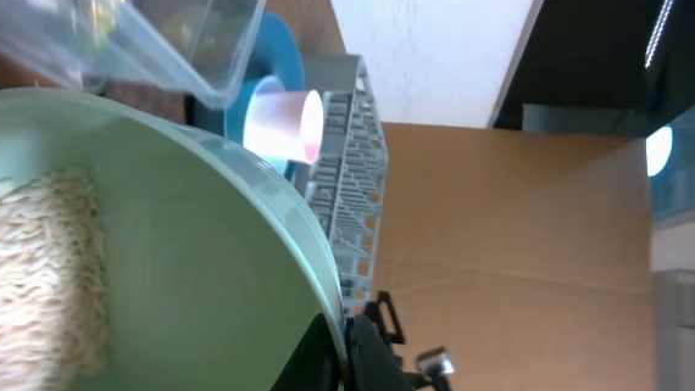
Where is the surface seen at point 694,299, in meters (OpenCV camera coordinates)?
(1.611, 0.482, 1.866)

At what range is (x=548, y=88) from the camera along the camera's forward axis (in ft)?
3.151

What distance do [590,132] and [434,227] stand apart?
505 millimetres

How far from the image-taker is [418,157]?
118.0 centimetres

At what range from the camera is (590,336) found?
0.989 m

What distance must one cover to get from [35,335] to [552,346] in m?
1.121

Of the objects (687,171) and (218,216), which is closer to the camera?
(218,216)

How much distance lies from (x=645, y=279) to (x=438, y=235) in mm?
514

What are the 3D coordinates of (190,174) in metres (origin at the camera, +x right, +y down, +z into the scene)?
(-0.046, -0.006, 0.114)

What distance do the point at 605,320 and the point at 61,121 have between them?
119.0 centimetres

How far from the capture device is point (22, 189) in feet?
0.364

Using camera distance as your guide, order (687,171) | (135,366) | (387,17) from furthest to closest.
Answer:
1. (687,171)
2. (387,17)
3. (135,366)

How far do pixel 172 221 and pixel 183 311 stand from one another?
0.110 ft

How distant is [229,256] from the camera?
12.6 centimetres

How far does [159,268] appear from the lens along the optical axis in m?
0.134

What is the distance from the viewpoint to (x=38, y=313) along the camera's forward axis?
12.0 cm

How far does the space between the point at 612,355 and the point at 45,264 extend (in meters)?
1.186

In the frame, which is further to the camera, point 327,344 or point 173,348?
point 173,348

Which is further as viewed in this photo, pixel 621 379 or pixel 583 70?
pixel 621 379

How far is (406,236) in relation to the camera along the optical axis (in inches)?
44.48

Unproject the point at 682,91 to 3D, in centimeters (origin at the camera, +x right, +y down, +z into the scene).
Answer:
(79.0, -24.5, 94.6)

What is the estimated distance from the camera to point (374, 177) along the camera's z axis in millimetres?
978

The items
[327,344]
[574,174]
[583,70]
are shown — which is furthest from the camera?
[574,174]
